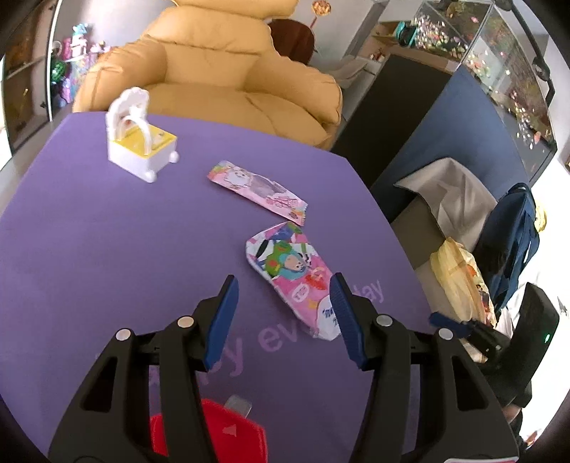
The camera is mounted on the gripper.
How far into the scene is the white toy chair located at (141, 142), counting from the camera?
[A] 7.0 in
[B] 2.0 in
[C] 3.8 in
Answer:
[A] 7.0 in
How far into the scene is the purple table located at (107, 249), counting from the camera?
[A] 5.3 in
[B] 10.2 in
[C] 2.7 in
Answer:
[A] 5.3 in
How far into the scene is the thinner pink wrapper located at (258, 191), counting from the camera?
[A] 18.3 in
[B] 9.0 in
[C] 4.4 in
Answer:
[B] 9.0 in
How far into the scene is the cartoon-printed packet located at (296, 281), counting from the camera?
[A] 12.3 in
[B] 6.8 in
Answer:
[B] 6.8 in
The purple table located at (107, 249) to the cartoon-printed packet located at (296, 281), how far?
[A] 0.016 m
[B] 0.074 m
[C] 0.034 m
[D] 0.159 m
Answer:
[D] 0.159 m
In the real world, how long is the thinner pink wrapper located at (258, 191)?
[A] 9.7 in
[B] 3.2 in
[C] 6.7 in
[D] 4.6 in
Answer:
[D] 4.6 in
